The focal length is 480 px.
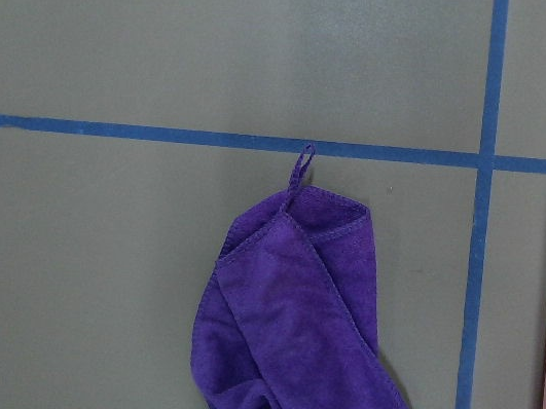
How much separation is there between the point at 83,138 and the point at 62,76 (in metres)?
0.049

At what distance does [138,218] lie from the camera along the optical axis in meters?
0.347

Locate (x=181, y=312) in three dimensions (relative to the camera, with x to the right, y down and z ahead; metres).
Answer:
(-0.065, 0.078, 0.342)

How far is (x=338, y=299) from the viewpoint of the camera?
1.039ft

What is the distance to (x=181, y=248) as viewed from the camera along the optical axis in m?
0.343

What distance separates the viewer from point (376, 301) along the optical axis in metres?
0.318

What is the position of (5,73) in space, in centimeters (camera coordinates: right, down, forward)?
(-19.9, -9.8, 36.4)

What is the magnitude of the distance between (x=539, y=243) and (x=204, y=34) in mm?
273

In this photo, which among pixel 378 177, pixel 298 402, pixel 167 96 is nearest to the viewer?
pixel 298 402

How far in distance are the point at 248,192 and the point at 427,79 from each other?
0.147 meters

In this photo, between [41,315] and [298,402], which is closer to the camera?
[298,402]

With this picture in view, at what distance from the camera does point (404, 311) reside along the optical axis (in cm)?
32.2

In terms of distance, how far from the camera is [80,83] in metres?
0.356

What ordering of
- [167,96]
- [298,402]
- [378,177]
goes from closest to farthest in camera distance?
[298,402] < [378,177] < [167,96]

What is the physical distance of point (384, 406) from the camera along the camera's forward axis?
12.06 inches

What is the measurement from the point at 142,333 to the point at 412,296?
0.193m

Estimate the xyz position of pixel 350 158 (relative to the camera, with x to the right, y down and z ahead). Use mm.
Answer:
(54, -32, 329)

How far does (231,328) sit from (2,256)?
17.9 centimetres

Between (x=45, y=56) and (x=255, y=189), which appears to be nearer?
(x=255, y=189)

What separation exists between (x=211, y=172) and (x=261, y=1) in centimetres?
12.7

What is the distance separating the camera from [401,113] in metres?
0.325

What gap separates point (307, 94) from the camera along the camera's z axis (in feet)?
1.096

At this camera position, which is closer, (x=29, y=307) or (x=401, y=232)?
(x=401, y=232)
